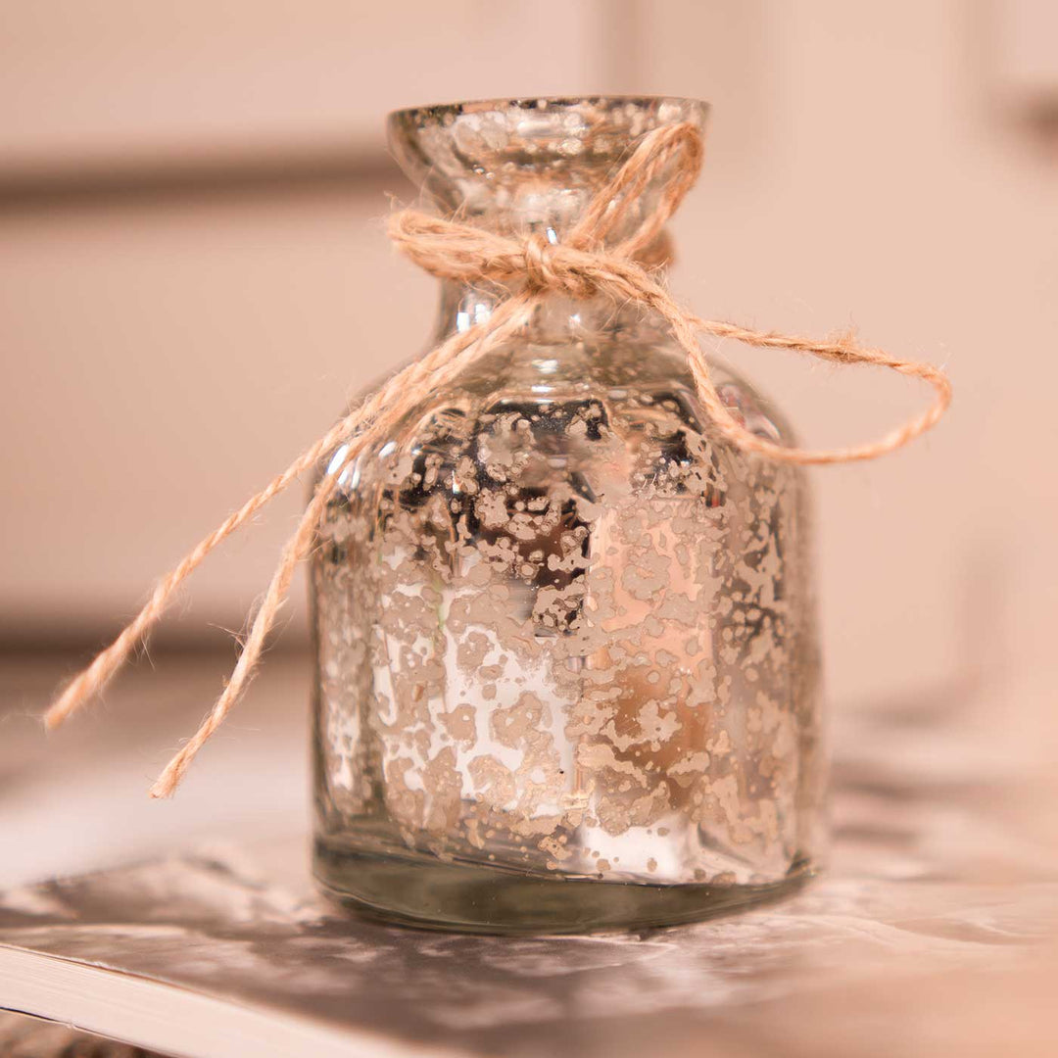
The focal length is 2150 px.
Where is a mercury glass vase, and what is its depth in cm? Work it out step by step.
Position in the image: (565, 600)
Endpoints: (540, 105), (578, 930)
Size in pixels = √((578 - 540)² + (930 - 105)²) = 826 px
True size ≈ 10.3 cm
Distance from the camera = focal length · true size / size in pixels = 2150 · 10.3 / 826 = 26.8 cm
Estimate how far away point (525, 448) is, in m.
0.266
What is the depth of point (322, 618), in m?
0.283
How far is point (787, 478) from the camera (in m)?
0.283
